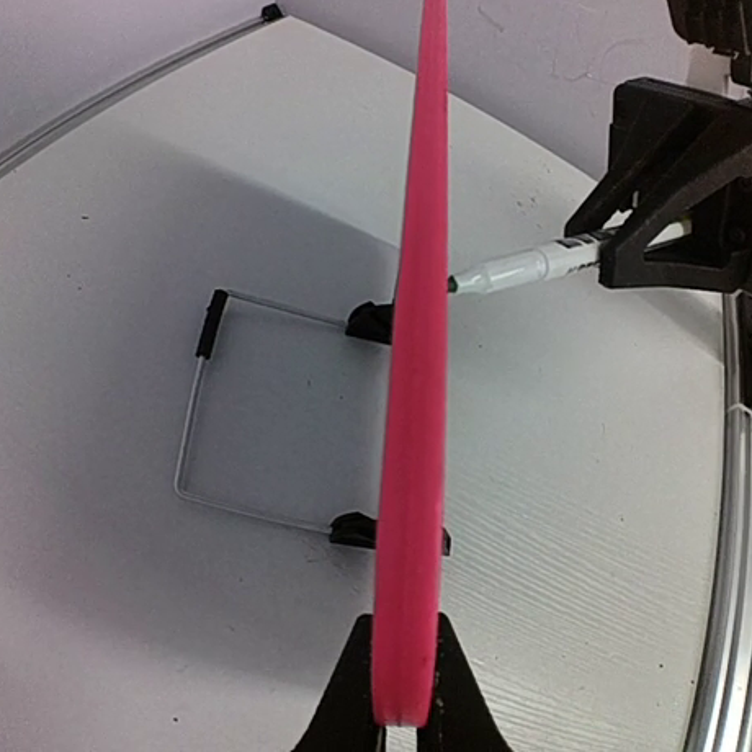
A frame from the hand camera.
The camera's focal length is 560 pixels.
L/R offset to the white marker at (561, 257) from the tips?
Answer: Should be 42 millimetres right.
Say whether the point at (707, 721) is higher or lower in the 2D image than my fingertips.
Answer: In the 2D image, the point at (707, 721) appears lower than the fingertips.
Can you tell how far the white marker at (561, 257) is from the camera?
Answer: The depth is 148 millimetres.
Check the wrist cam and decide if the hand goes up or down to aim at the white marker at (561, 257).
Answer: Move the hand up.
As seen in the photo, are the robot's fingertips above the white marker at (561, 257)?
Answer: No.
